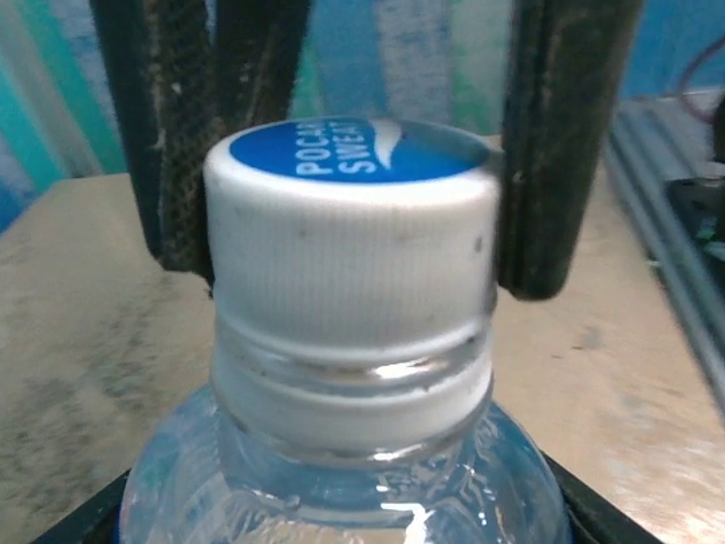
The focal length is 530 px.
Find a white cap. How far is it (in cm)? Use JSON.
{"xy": [353, 225], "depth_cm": 4.7}
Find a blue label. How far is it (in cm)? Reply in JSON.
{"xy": [331, 149], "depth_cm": 5.7}
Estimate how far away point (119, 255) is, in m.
0.564
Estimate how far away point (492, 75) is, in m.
0.630
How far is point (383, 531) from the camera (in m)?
0.059
